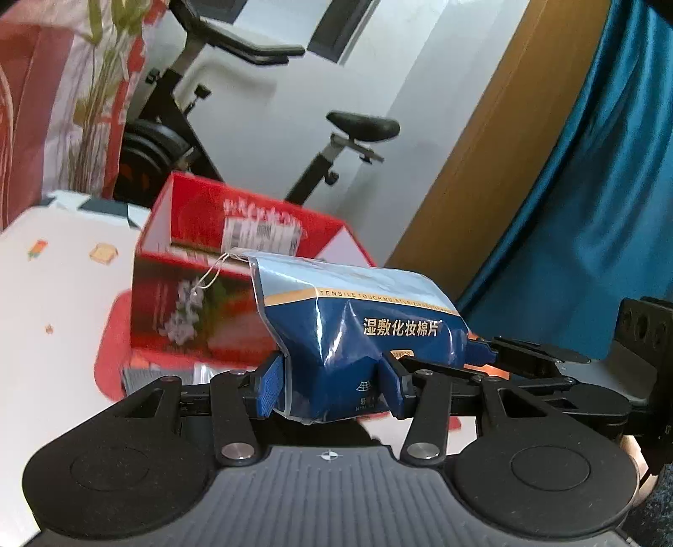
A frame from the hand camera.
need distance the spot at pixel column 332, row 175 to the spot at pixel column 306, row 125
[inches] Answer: 12.5
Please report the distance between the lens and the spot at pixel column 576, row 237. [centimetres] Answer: 50.5
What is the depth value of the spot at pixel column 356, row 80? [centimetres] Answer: 108.9
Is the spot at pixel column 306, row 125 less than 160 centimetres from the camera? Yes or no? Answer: Yes
